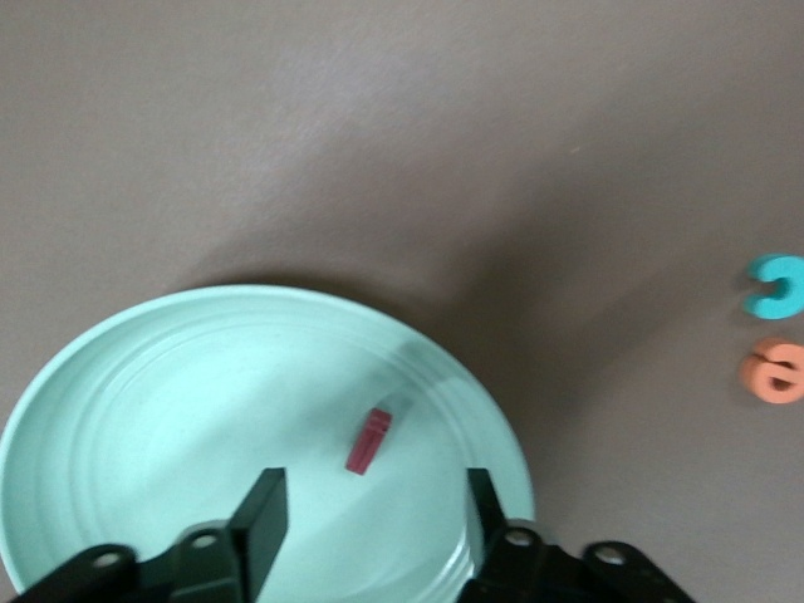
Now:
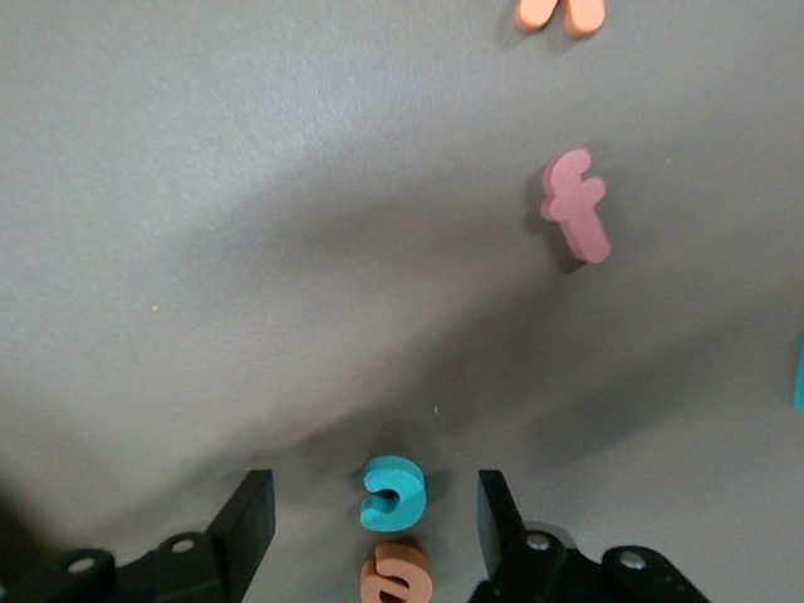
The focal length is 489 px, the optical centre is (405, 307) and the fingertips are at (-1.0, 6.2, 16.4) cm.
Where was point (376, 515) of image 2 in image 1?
[769, 303]
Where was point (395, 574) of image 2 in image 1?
[784, 359]
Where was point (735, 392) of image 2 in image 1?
out of view
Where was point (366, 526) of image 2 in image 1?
[758, 315]
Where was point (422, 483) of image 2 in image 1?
out of view
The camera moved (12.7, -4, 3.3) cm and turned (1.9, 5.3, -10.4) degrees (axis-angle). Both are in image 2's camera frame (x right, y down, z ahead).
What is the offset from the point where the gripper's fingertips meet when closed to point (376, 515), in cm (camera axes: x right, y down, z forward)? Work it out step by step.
Match in image 1: (769, 303)
Lens distortion: small
Without the rotation = (769, 303) rotated by (-1.9, -5.3, 10.4) degrees = (698, 377)
Parallax in x = 698 - 376 = 322 px
Pixels from centre = 698 - 405 = 293 px
Depth = (focal length * move right - pixels from centre * move ahead) / parallax = (489 * 12.7 - 293 * 3.3) / 322 = (6210.3 - 966.9) / 322 = 5243.4 / 322 = 16.3 cm
Right of the camera = (x - centre x) * depth / focal length = (376 - 405) * 16.3 / 489 = -1.0 cm
Down from the camera = (y - centre y) * depth / focal length = (515 - 307) * 16.3 / 489 = 6.9 cm
From the fingertips = (right, down, depth) - fingertips = (-1.0, 6.9, 16.3) - (-1.0, 6.2, 16.4) = (0.0, 0.7, -0.1) cm
Would the fingertips close on that exact spot? yes
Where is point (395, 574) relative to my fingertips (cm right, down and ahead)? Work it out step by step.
Match in image 1: (784, 359)
Lens distortion: small
Without the rotation = (784, 359) rotated by (-1.9, -5.3, 10.4) degrees = (703, 432)
Parallax in x = 703 - 395 = 308 px
Pixels from centre = 703 - 405 = 298 px
Depth = (focal length * move right - pixels from centre * move ahead) / parallax = (489 * 12.7 - 298 * 3.3) / 308 = (6210.3 - 983.4) / 308 = 5226.9 / 308 = 17.0 cm
Right of the camera = (x - centre x) * depth / focal length = (395 - 405) * 17.0 / 489 = -0.3 cm
Down from the camera = (y - centre y) * depth / focal length = (574 - 307) * 17.0 / 489 = 9.3 cm
From the fingertips = (right, down, depth) - fingertips = (-0.3, 9.3, 17.0) - (-1.0, 6.2, 16.4) = (0.7, 3.1, 0.6) cm
Would the fingertips close on that exact spot? no
